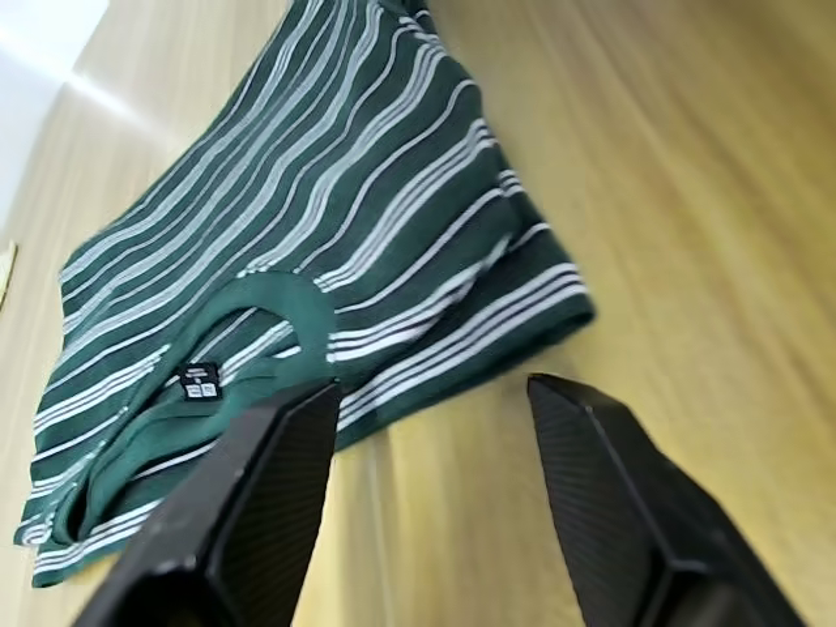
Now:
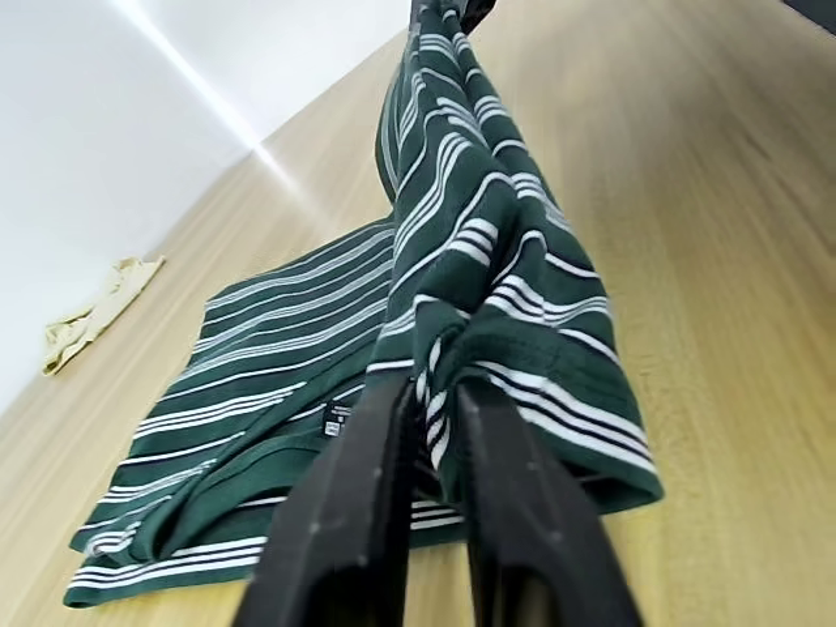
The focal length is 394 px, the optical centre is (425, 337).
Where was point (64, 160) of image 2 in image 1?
out of view
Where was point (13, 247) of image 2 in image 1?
out of view
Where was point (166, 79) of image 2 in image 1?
out of view
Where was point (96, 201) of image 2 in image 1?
out of view
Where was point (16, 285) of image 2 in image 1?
out of view
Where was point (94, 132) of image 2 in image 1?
out of view
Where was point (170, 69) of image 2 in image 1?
out of view
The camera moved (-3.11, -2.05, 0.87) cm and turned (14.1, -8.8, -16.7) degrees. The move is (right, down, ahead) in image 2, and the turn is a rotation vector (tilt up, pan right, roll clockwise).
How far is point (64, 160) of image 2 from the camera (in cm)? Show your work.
Match in image 1: out of view, so can't triangulate
Depth by eye ≈ 63.2 cm
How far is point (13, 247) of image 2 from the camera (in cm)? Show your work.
Match in image 1: out of view, so can't triangulate
Depth by eye ≈ 57.6 cm
